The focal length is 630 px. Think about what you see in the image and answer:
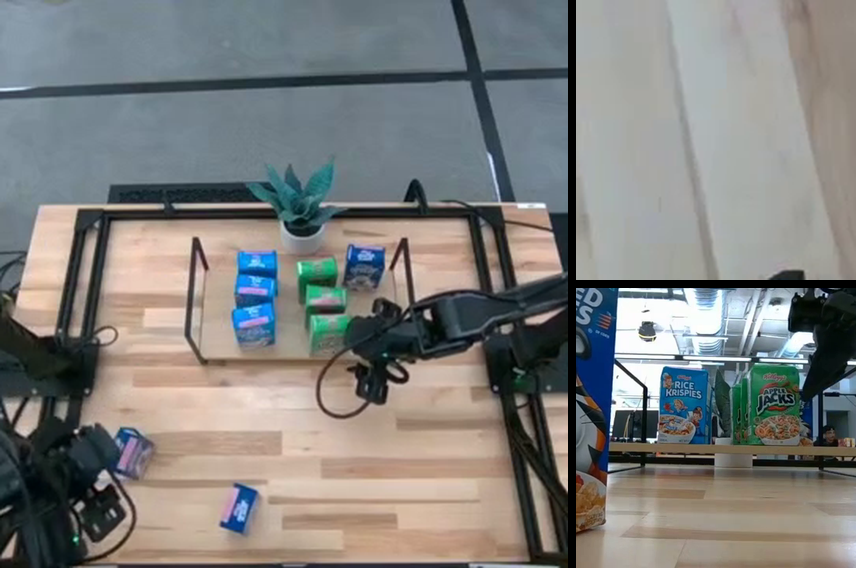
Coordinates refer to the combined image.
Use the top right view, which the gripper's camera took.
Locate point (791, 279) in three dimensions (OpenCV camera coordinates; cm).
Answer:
(1.2, 2.2, 9.8)

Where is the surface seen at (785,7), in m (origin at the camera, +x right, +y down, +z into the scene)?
(0.028, -0.052, 0.250)

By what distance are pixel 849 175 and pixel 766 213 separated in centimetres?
3.3

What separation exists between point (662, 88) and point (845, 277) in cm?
10.1

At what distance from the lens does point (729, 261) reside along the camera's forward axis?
0.749 feet

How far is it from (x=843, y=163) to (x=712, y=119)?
0.053m

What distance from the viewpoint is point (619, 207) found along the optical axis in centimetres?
24.6

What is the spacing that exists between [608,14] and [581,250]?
0.093m

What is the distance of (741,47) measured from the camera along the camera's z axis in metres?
0.251

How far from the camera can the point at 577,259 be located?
0.245m

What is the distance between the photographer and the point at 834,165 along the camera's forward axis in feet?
0.744

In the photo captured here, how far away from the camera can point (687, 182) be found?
24.1 centimetres

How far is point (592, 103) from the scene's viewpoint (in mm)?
261

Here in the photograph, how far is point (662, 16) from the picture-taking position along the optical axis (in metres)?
0.264

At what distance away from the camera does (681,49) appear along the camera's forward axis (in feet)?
0.844

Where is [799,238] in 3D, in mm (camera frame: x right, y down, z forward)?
(30, 35, 223)
